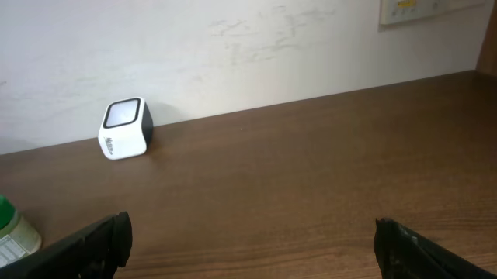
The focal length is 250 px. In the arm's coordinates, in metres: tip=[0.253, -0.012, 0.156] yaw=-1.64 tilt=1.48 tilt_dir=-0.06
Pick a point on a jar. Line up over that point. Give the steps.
Jar: at (19, 236)
Spot straight below the gripper: below the image
Offset right in the image: about -0.312 m
Offset up in the image: about 0.143 m
Image right, in the arm's axes = (cos(yaw), sin(yaw)) = (cos(-1.64), sin(-1.64)) = (-0.069, -0.998)
Image up, in the arm's axes = (-sin(yaw), cos(yaw)) = (0.998, -0.069)
Move = offset right * image right + offset up * image up = -0.312 * (-0.069, -0.998) + 0.143 * (0.998, -0.069) = (0.164, 0.302) m
Goal = tip + move = (0.253, -0.012) + (0.164, 0.302) = (0.417, 0.290) m
Length of the move = sqrt(0.164^2 + 0.302^2) = 0.344 m
Already lined up (within 0.02 m)? 0.344 >= 0.02, so no
